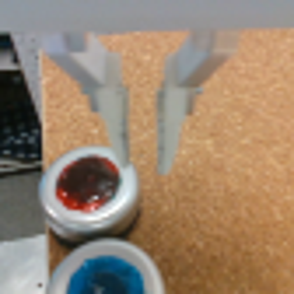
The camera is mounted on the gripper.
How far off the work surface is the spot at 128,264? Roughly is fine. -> ~4 centimeters
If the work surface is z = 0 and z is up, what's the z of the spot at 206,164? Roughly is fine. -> ~0 centimeters
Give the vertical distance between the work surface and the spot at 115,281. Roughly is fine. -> ~4 centimeters
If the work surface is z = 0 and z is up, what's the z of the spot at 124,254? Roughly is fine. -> ~4 centimeters
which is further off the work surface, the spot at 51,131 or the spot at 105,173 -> the spot at 105,173
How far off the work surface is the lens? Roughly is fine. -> ~25 centimeters
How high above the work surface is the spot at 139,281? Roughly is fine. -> ~4 centimeters
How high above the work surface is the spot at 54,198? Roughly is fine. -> ~4 centimeters
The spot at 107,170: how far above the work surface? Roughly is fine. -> ~4 centimeters
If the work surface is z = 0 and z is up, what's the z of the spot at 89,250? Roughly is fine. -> ~4 centimeters
